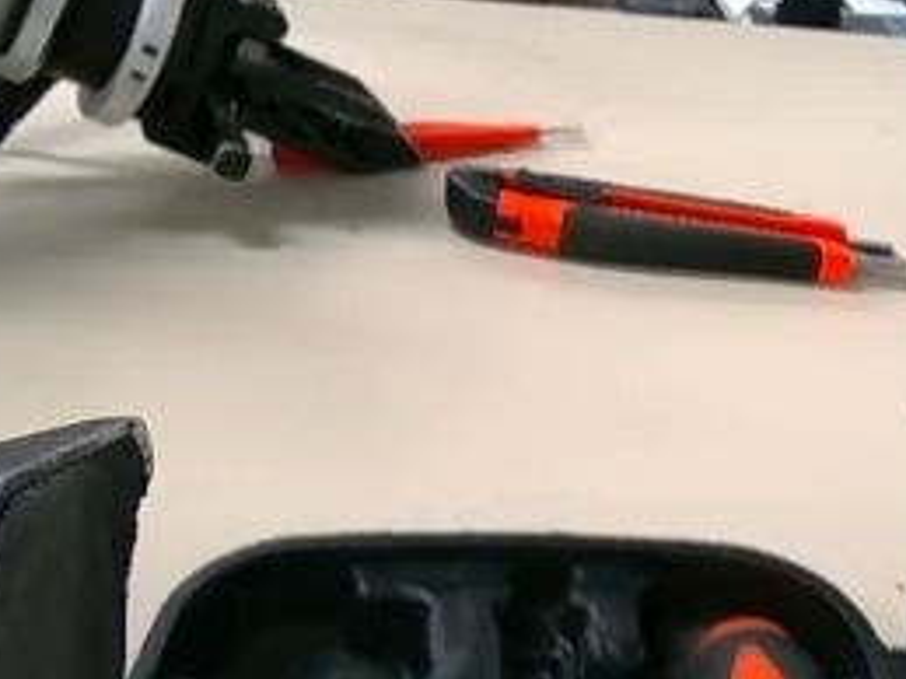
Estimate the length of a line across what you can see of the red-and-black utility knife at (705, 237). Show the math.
Real span ≈ 15.5 cm
Endpoints: (451, 200), (901, 266)
Span in pixels = √((901 − 451)² + (266 − 200)²) = 455 px
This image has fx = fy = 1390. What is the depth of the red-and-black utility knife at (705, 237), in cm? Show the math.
Distance from the camera = focal length × real span / span in pixels = 1390 × 15.5 / 455 = 47.4 cm
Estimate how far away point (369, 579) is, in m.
0.276
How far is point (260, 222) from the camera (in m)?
0.464
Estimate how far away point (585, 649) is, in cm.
26.8
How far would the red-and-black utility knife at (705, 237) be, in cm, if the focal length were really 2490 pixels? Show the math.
Distance from the camera = focal length × real span / span in pixels = 2490 × 15.5 / 455 = 84.8 cm
